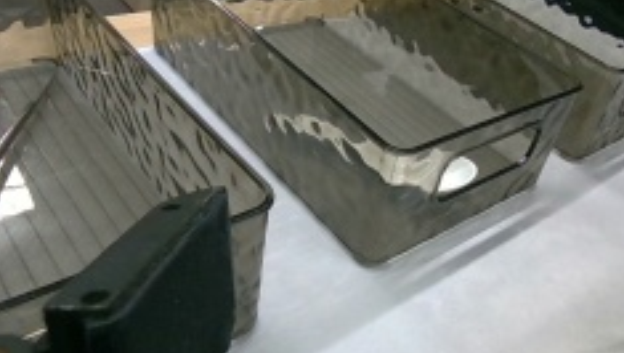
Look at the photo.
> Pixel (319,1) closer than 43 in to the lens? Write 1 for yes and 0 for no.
1
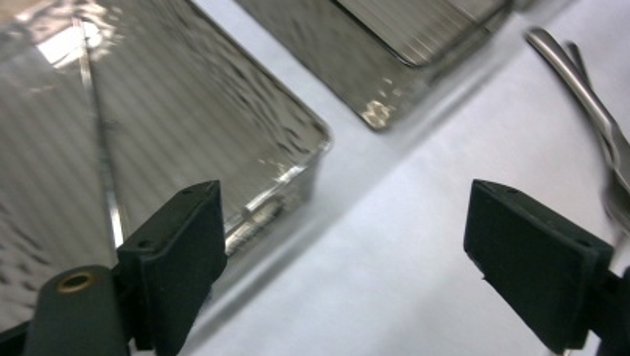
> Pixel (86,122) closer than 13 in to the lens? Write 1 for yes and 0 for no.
1
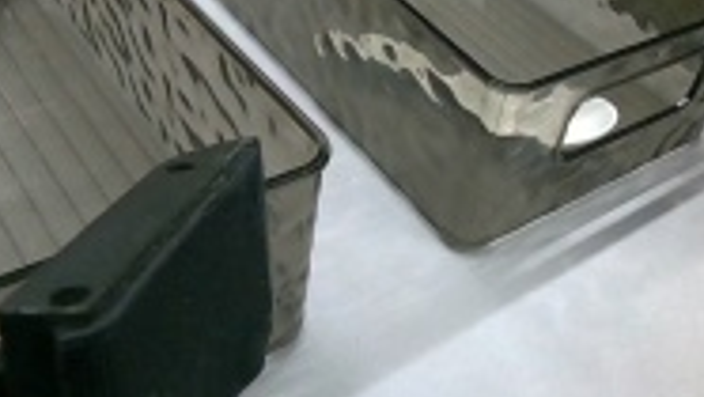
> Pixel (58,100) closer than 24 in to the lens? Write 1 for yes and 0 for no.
1
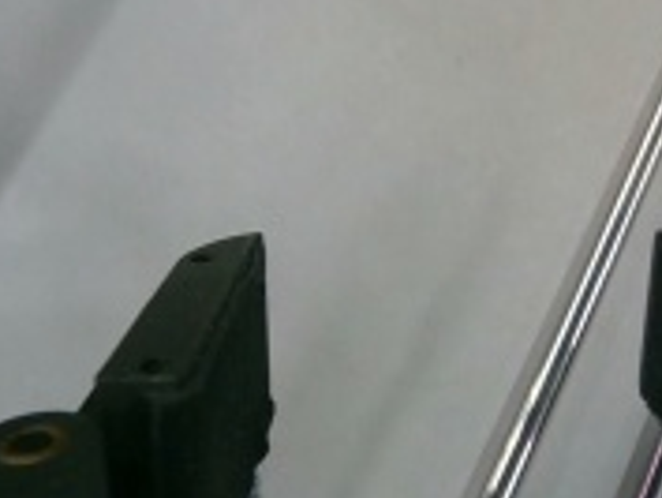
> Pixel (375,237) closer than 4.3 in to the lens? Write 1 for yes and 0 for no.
0
